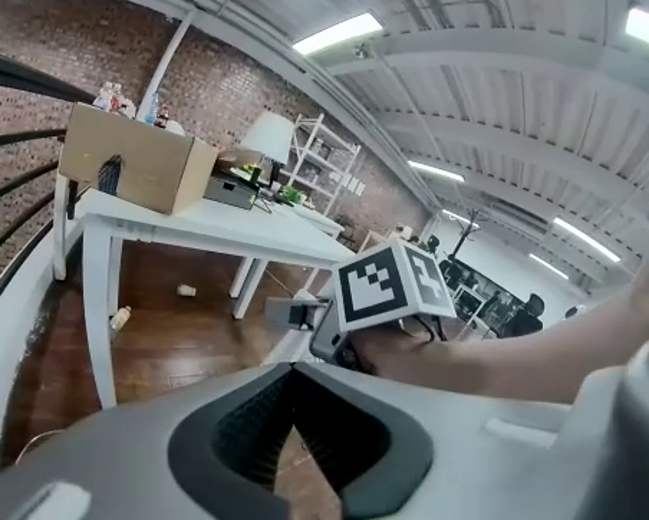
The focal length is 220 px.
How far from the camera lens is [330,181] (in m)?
4.159

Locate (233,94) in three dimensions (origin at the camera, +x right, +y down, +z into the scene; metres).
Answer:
(-1.185, -2.345, 2.407)

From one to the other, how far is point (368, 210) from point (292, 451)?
5.266 meters

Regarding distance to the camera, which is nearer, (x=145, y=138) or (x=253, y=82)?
(x=145, y=138)

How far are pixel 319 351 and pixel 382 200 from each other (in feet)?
19.224

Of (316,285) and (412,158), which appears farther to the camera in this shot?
(412,158)

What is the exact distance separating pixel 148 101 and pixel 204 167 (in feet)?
9.162

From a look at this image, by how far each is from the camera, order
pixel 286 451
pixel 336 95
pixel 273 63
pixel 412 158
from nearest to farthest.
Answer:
pixel 286 451, pixel 273 63, pixel 336 95, pixel 412 158

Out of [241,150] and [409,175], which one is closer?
[241,150]

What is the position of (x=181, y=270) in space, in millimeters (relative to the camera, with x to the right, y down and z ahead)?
(-1019, 80, 1345)

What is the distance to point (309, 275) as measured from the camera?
2517 millimetres

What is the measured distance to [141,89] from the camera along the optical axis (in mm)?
1645

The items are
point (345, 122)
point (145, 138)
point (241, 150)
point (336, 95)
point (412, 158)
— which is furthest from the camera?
point (412, 158)

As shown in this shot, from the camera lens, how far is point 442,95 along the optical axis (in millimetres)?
2497

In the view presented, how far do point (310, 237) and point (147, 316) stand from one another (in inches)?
37.45

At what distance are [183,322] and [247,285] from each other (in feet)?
1.403

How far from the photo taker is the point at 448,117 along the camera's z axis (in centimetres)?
293.2

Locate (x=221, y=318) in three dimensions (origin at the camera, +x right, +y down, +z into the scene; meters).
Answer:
(-0.617, 0.361, 1.198)

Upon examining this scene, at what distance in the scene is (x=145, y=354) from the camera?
71.5 cm

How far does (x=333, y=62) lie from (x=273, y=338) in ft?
11.186

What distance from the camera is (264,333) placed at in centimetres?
129.2

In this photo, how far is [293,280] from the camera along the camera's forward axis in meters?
2.179

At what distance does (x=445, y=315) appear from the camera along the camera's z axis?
16.7 centimetres
